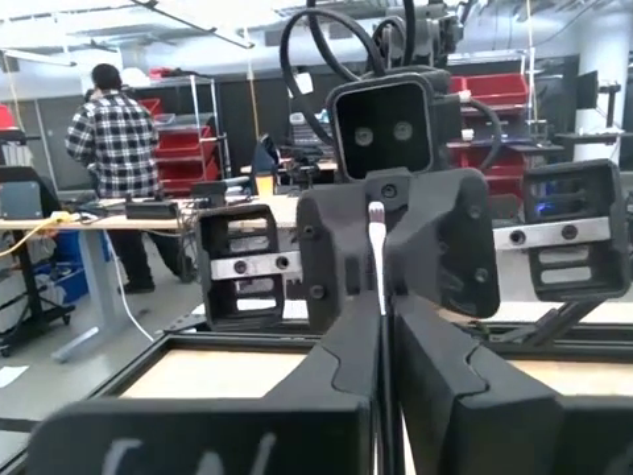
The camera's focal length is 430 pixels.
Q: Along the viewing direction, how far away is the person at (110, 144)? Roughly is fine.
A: Approximately 271 centimeters.
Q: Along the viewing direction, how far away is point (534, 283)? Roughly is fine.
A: Approximately 18 centimeters.
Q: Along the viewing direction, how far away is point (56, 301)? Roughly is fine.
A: Approximately 290 centimeters.
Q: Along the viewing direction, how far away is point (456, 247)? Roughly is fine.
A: Approximately 17 centimeters.
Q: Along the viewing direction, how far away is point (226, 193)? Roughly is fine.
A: Approximately 211 centimeters.
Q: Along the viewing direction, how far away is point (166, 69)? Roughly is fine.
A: Approximately 476 centimeters.
